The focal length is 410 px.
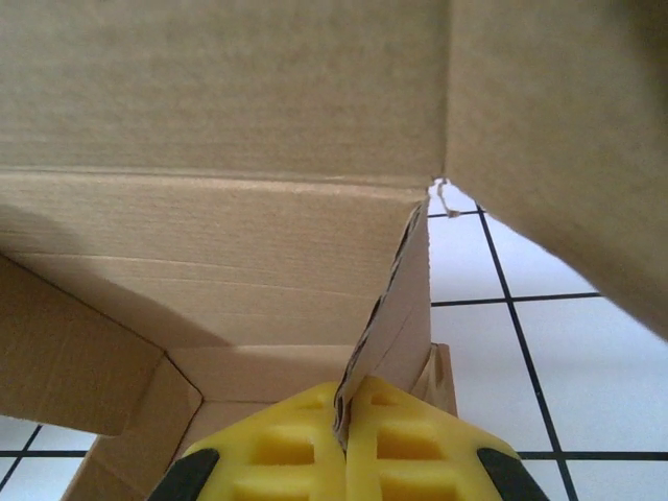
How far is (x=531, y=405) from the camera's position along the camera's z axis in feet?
0.70

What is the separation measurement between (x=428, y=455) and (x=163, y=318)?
0.12 meters

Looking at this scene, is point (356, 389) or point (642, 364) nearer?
point (356, 389)

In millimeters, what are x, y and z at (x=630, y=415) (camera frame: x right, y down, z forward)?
(146, 79, 200)

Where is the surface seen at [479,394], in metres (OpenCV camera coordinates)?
(0.079, 0.076, 0.223)

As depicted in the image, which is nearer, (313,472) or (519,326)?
(313,472)

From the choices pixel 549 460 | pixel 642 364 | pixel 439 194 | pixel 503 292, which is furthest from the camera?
pixel 439 194

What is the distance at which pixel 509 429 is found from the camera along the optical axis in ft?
0.68

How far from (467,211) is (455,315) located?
117 mm

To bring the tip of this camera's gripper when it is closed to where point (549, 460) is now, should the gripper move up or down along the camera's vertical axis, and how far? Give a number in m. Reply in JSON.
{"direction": "down", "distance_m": 0.063}

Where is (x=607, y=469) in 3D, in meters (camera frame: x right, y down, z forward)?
(0.124, 0.097, 0.185)

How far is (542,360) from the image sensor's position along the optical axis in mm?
231

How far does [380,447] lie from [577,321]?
22.4 cm

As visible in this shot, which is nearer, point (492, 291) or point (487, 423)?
point (487, 423)

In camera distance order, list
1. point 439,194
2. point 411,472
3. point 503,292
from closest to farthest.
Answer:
point 411,472 < point 503,292 < point 439,194

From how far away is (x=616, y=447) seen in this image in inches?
7.53

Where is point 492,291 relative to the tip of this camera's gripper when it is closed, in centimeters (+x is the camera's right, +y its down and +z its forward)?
(10.4, -1.0, 18.3)

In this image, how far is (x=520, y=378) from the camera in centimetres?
22.6

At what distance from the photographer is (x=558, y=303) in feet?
0.85

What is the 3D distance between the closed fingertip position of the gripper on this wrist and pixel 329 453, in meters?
0.03

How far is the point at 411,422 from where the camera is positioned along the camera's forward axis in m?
0.07

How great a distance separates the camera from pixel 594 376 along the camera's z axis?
0.719 feet

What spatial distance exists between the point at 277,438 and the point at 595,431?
0.19m

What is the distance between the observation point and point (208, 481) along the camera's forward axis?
0.06 metres

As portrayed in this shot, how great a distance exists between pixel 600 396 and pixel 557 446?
0.126 feet

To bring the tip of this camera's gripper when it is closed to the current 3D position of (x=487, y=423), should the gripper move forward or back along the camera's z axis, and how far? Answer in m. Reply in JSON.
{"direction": "forward", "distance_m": 0.118}

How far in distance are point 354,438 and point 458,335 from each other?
0.20 m
